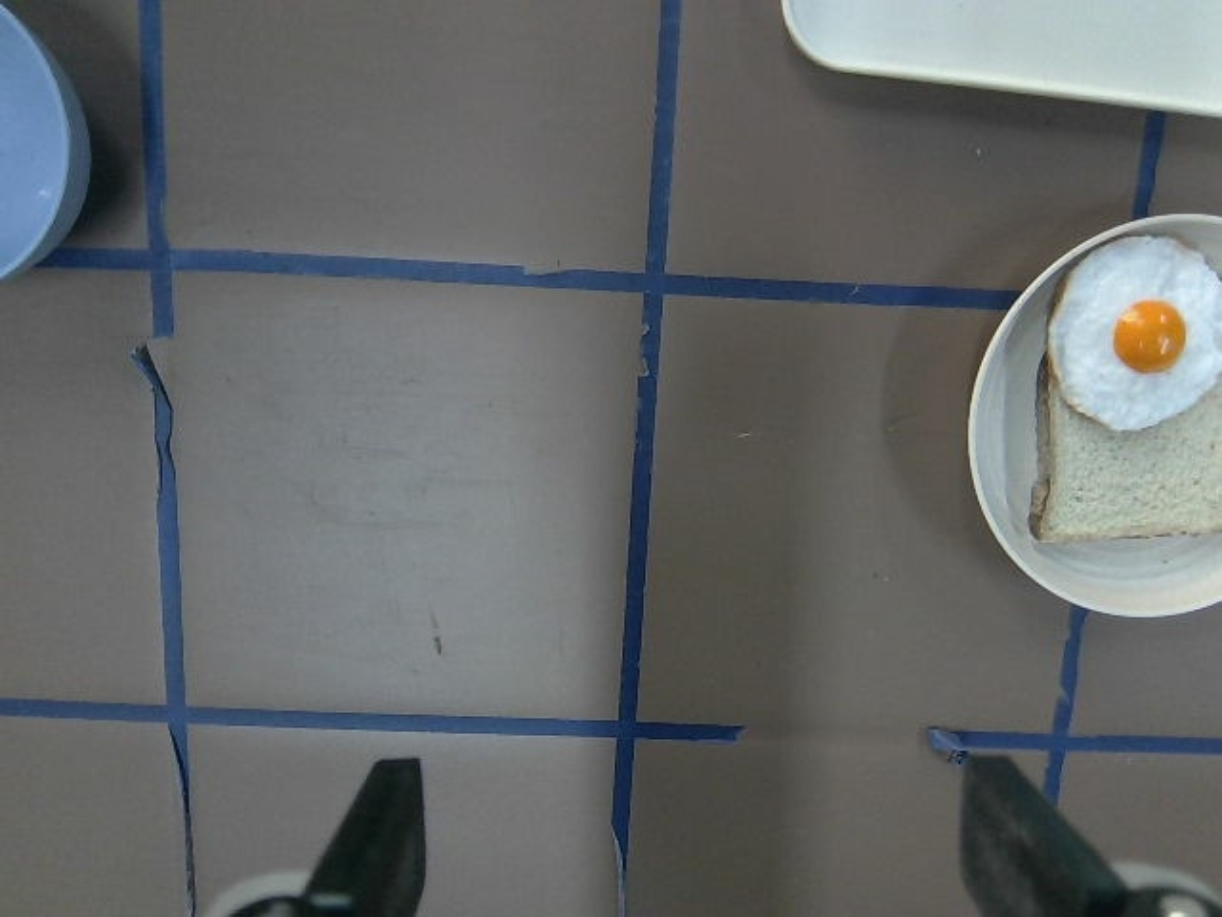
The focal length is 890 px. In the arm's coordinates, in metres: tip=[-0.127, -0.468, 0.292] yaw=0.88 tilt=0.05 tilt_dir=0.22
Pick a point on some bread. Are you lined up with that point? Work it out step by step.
Bread: at (1148, 482)
Going straight down, the gripper lands at: (622, 491)
Error right in the picture ≈ 0.264 m
Error up in the picture ≈ 0.001 m
Picture right, in the arm's axes = (cos(yaw), sin(yaw)) = (cos(0.88), sin(0.88)) = (0.637, 0.771)
Picture up, in the arm's axes = (-sin(yaw), cos(yaw)) = (-0.771, 0.637)
Move = error right * picture right + error up * picture up = 0.264 * (0.637, 0.771) + 0.001 * (-0.771, 0.637) = (0.167, 0.204) m
New position = tip + move = (-0.127, -0.468) + (0.167, 0.204) = (0.040, -0.264) m
Distance to move = sqrt(0.167^2 + 0.204^2) = 0.264 m
Lined up (within 0.02 m)? 0.264 >= 0.02, so no
